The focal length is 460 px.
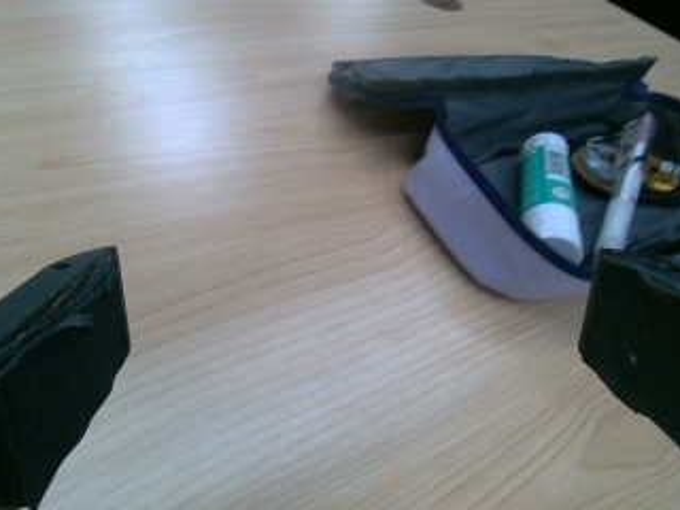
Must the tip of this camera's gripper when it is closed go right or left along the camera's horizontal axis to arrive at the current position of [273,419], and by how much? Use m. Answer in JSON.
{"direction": "left", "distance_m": 0.026}

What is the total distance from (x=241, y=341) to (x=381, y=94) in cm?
15.8

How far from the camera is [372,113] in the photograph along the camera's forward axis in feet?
1.01

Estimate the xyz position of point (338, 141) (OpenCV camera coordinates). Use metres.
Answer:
(-0.001, -0.069, 0.282)

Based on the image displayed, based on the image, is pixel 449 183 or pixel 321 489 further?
pixel 449 183

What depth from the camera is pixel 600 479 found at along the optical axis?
0.593 feet

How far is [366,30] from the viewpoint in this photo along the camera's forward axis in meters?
0.39

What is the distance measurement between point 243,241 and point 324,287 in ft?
0.14

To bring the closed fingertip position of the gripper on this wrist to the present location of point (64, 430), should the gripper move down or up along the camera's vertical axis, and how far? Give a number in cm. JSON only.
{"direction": "down", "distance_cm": 2.5}

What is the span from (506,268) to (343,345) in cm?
8.2

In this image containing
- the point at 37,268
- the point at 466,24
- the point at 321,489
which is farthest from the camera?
the point at 466,24

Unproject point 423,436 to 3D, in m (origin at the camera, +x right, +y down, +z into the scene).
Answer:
(0.031, 0.068, 0.175)

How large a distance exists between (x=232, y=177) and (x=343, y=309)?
95mm

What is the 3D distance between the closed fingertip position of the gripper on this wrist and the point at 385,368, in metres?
0.09

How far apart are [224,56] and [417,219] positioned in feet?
0.61

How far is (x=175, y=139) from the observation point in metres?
0.25

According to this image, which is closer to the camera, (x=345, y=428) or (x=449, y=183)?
(x=345, y=428)

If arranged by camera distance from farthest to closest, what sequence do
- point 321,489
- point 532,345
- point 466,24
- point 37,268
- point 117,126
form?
point 466,24
point 117,126
point 532,345
point 37,268
point 321,489

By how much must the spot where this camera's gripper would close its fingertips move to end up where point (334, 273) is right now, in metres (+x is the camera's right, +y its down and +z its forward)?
(-0.004, 0.006, 0.103)

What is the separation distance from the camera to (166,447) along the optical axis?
15.0cm

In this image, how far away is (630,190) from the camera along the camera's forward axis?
0.26 meters

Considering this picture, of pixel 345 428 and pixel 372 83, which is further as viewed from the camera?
pixel 372 83

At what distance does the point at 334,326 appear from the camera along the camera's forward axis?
0.20m

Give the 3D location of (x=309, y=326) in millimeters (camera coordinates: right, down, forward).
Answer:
(-13, 30, 194)

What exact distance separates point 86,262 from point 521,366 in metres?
0.18

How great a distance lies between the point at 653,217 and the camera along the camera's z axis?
0.938 feet

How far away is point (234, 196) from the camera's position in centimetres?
23.2
